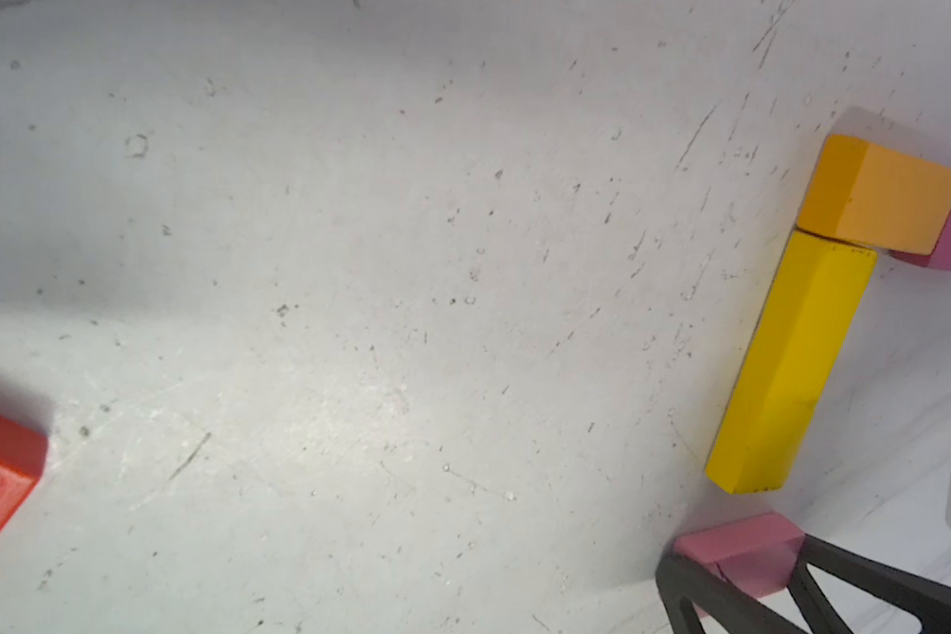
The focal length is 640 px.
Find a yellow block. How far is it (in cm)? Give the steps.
Location: (822, 278)
Endpoints: (735, 493), (836, 243)
Apparent size = sqrt((836 - 735)^2 + (493 - 243)^2) = 270 px
Actual size: about 8.9 cm
Depth = focal length * actual size / apparent size = 640 * 8.9 / 270 = 21.1 cm
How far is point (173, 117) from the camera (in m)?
0.124
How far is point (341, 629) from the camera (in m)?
0.191
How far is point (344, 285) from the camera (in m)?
0.153
